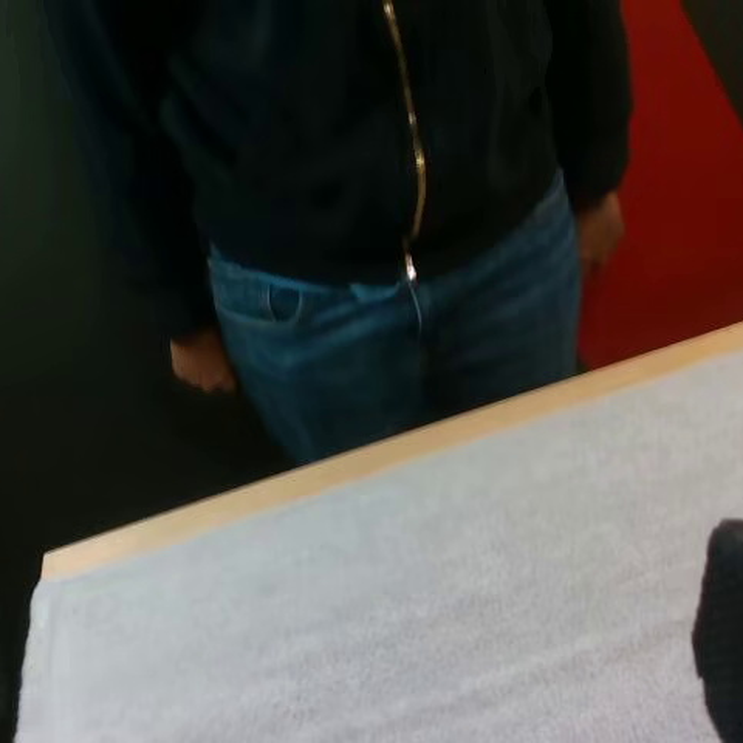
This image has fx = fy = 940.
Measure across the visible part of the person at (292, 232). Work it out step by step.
Real size ~ 54.8 cm
Edge pixels: (112, 232), (618, 232)
Apparent size = 618 - 112 = 506 px
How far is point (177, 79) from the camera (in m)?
0.796
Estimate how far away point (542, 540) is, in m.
0.722
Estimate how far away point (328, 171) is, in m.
0.823
